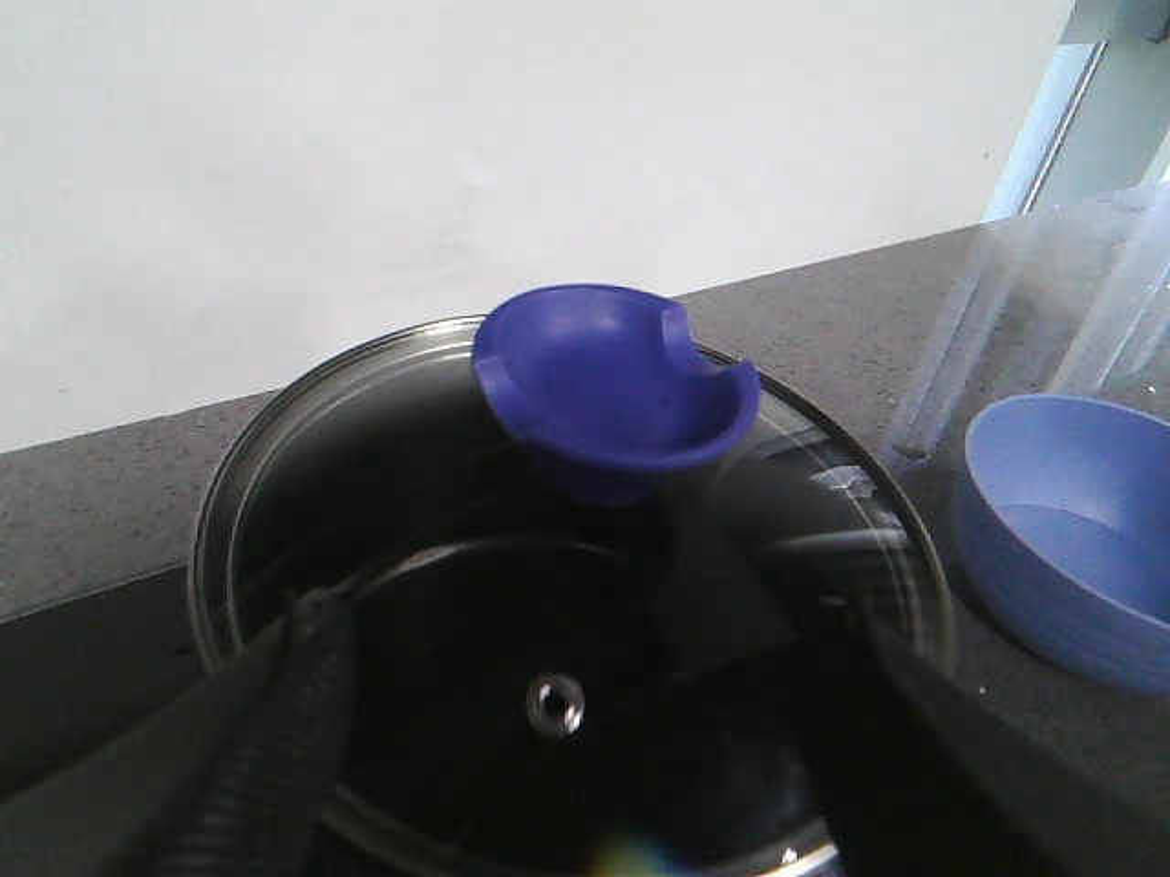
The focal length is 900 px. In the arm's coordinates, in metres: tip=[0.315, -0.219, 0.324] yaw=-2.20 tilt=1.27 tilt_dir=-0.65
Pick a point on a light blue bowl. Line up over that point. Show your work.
Light blue bowl: pixel (1063, 494)
Going straight down, the gripper lands at: (548, 839)
Gap right in the picture ≈ 0.253 m
Gap up in the picture ≈ 0.246 m
Picture right, in the arm's axes = (cos(yaw), sin(yaw)) = (cos(-2.20), sin(-2.20)) = (-0.589, -0.808)
Picture up, in the arm's axes = (-sin(yaw), cos(yaw)) = (0.808, -0.589)
Move = gap right · picture right + gap up · picture up = 0.253 · (-0.589, -0.808) + 0.246 · (0.808, -0.589) = (0.050, -0.349) m
Target = tip + move = (0.315, -0.219) + (0.050, -0.349) = (0.365, -0.568) m
Distance to move = √(0.050² + (-0.349)²) = 0.353 m
Lined up already (within 0.02 m)? 0.353 ≥ 0.02, so no
